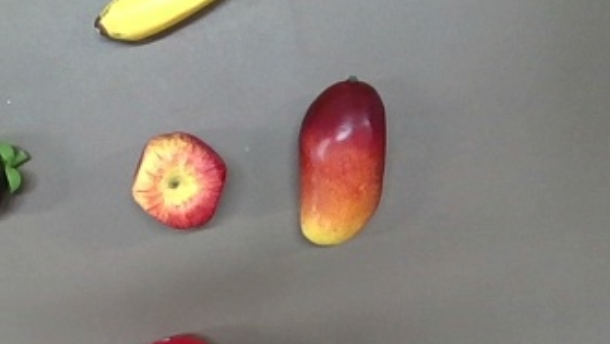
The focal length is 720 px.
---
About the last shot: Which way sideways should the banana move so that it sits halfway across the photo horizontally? right
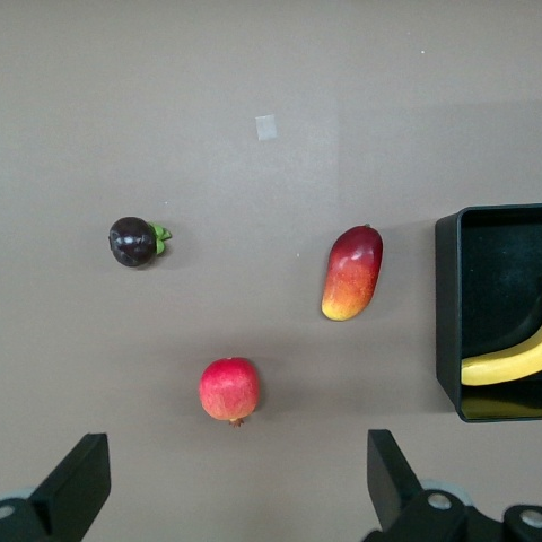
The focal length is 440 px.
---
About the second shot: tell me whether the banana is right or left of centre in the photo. right
